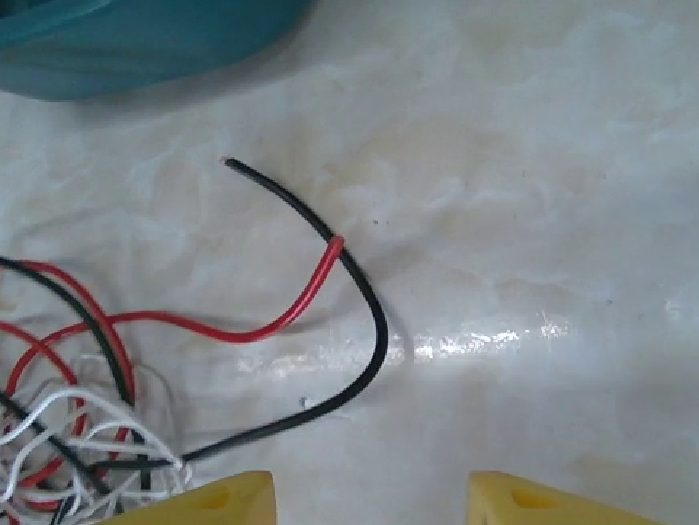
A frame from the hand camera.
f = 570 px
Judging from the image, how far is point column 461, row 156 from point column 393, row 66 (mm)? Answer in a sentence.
The actual distance between point column 461, row 156 and point column 393, row 66 is close to 35 mm.
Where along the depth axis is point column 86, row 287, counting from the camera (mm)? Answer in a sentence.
Judging by eye, point column 86, row 287 is 213 mm from the camera.
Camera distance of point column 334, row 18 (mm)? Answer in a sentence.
The camera's distance to point column 334, row 18 comes out to 179 mm.
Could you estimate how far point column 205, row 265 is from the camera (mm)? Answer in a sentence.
Relative to the camera, point column 205, row 265 sits at a depth of 192 mm.
